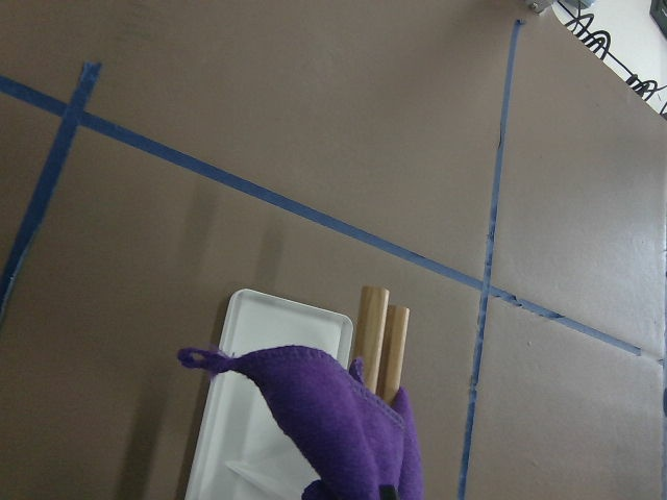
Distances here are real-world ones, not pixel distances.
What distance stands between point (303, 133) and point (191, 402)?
0.752ft

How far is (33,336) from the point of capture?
288 millimetres

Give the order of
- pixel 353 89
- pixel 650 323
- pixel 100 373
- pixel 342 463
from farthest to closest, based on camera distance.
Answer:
pixel 650 323 > pixel 353 89 > pixel 100 373 > pixel 342 463

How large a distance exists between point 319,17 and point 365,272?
232 mm

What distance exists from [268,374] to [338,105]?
0.290m

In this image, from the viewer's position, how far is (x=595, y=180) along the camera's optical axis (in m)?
0.659

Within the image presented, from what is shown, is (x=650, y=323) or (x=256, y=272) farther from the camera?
(x=650, y=323)

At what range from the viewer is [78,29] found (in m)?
0.322

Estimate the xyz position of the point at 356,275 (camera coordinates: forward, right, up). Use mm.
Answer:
(422, 20, -20)

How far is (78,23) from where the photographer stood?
1.058ft

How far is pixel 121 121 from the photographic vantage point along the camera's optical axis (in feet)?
1.084

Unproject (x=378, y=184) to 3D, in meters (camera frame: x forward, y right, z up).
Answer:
(0.448, 0.041, 0.063)

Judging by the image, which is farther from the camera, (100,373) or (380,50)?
(380,50)

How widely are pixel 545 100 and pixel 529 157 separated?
3.67 inches

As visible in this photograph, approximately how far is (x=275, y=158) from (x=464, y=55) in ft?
0.916

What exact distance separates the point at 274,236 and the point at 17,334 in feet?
0.595

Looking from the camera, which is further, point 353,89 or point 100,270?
point 353,89

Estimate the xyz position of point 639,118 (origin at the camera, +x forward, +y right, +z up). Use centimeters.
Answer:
(75.4, 47.7, 21.0)

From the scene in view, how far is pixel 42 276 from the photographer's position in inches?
11.56

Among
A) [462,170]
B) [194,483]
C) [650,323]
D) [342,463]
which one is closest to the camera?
[342,463]

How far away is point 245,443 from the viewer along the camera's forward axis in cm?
34.7

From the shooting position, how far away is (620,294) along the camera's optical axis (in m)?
0.658

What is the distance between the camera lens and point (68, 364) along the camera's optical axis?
0.970 ft
